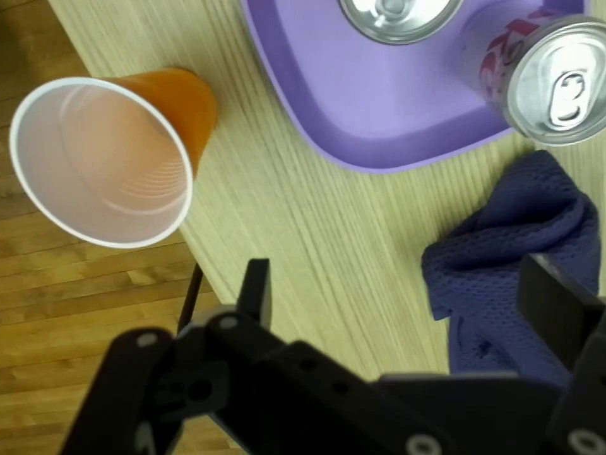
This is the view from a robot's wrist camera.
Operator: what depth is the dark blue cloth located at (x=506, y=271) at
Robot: It's roughly 12.1 inches from the lens.
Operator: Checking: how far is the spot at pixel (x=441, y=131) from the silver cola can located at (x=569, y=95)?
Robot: Best guess: 4.7 inches.
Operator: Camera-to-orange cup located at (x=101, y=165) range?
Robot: That's 10.9 inches.
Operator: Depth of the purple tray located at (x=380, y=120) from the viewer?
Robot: Looks like 12.7 inches.
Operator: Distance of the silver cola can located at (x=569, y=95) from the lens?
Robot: 8.0 inches, roughly.
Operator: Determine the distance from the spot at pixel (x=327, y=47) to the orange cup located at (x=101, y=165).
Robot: I'd say 6.3 inches.
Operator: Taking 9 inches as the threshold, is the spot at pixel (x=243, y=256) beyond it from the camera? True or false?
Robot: true
